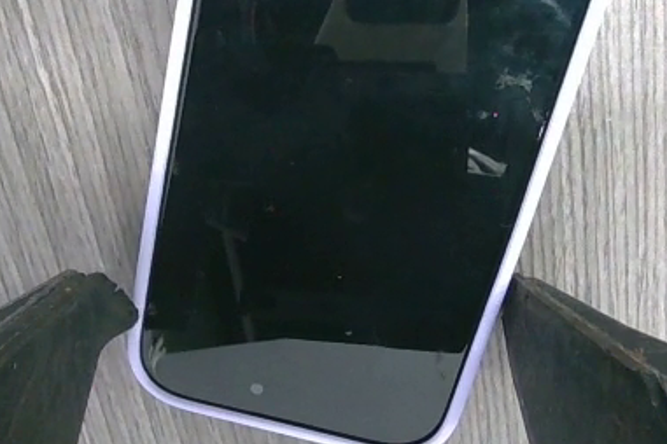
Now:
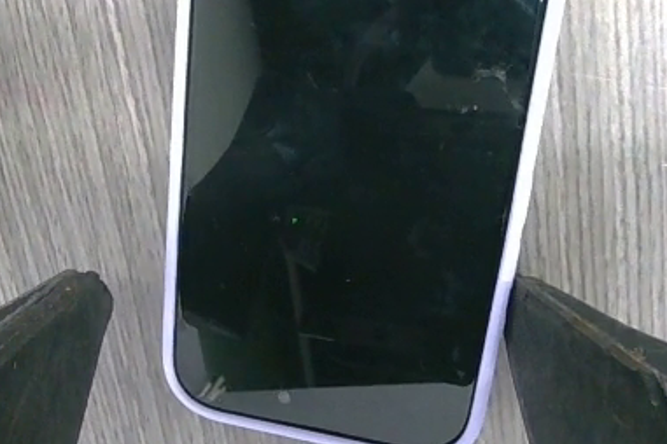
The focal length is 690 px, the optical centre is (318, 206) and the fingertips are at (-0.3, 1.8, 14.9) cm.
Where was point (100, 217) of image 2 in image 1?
[19, 202]
